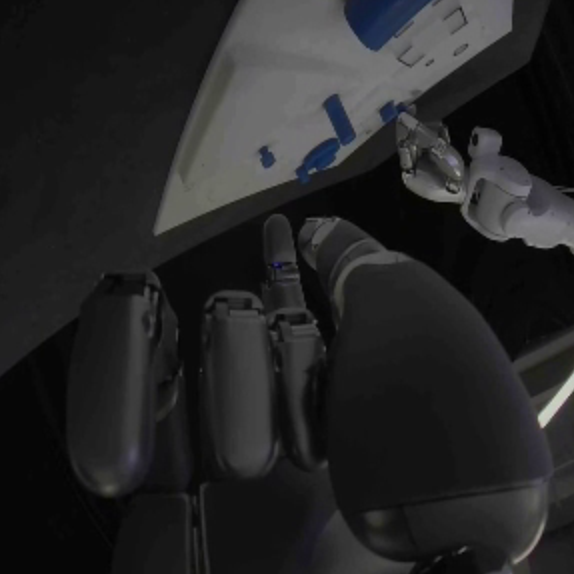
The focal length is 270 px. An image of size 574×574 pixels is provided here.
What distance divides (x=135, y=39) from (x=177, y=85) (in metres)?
0.042

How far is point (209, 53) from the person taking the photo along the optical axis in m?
0.125

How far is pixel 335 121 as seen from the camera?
0.220 meters

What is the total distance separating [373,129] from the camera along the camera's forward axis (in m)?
0.402

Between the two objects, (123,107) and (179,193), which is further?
(179,193)

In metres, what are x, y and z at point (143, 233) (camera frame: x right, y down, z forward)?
(-0.153, -0.045, 0.267)

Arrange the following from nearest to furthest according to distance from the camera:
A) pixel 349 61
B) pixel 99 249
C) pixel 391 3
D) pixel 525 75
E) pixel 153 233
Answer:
pixel 391 3 → pixel 349 61 → pixel 99 249 → pixel 153 233 → pixel 525 75

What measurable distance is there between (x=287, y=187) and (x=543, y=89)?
1.349 metres

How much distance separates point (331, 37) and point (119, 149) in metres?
0.144

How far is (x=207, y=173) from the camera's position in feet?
0.681

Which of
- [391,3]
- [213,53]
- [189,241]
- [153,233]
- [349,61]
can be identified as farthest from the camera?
[189,241]

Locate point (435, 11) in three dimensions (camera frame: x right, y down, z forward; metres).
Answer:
(0.097, -0.161, 0.135)

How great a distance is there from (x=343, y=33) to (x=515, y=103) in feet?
4.407

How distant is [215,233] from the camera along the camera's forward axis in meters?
0.459

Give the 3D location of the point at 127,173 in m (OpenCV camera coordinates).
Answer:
(-0.114, -0.063, 0.169)

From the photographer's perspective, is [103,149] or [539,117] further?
[539,117]

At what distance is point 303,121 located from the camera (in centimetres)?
23.7

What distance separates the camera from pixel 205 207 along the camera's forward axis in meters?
0.319

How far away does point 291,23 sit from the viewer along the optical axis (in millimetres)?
123

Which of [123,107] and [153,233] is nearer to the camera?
[123,107]

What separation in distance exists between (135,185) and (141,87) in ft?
0.276

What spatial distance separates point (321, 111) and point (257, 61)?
0.122 meters

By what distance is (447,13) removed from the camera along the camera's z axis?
13.7 centimetres
